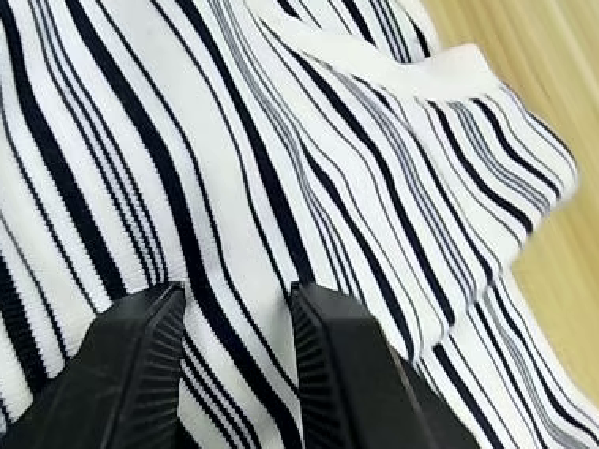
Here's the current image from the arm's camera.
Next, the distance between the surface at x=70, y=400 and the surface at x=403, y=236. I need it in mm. It comes to 109 mm.
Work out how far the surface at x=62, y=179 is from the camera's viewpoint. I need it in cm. It's 9.2 cm away.
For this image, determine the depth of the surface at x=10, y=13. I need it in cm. Maybe 9.8 cm.
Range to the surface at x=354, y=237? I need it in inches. The camera is 5.2 in from the surface at x=354, y=237.
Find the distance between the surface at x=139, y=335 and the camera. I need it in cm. Maybe 7.1 cm.
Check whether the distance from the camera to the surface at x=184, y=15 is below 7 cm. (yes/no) No.
